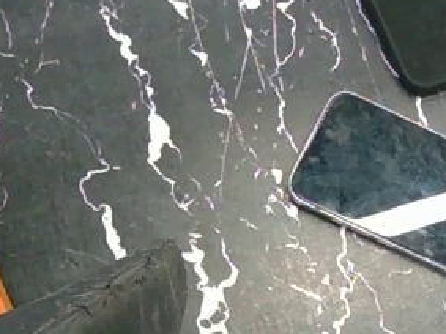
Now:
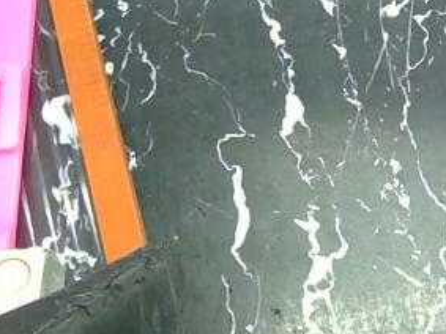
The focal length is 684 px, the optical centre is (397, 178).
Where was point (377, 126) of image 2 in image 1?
[252, 135]
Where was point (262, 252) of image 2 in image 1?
hidden
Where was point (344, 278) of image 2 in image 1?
[238, 305]
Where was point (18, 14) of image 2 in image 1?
out of view
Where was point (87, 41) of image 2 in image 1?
out of view
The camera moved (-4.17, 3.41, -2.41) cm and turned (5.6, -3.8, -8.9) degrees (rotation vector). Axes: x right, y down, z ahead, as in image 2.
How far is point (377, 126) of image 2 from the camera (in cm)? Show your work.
Same point in image 1: (252, 135)
Lens distortion: small
Without the rotation = (252, 135) rotated by (-5.6, 3.8, 8.9) degrees = (302, 184)
Shift in x = 302 − 377 = -75 px
Pixels from centre = 302 − 397 = -95 px
Depth = (focal length × move right − pixels from centre × move ahead) / shift = (684 × (-4.17) − (-95) × (-2.41)) / (-75) = (-2852.28 − 228.95) / (-75) = -3081.23 / (-75) = 41.1 cm
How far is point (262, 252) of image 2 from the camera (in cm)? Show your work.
Same point in image 1: hidden, so can't triangulate
Depth by eye ≈ 37.3 cm
